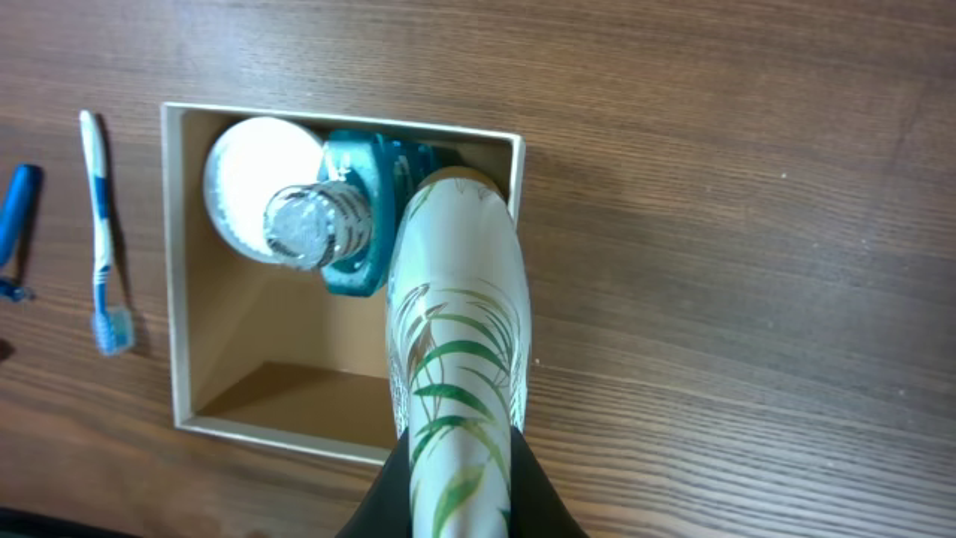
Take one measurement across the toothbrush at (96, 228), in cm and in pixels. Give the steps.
True size ≈ 18.6 cm
Endpoints: (79, 113), (116, 353)
Size in the image = √((116 − 79)² + (353 − 113)²) = 243 px
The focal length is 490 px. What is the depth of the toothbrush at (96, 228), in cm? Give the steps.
Depth = focal length × true size ÷ size in the image = 490 × 18.6 ÷ 243 = 37.5 cm
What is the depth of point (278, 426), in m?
0.296
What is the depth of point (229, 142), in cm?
26.4
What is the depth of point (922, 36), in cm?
28.4
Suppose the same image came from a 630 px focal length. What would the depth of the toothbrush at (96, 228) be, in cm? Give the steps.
Depth = focal length × true size ÷ size in the image = 630 × 18.6 ÷ 243 = 48.2 cm
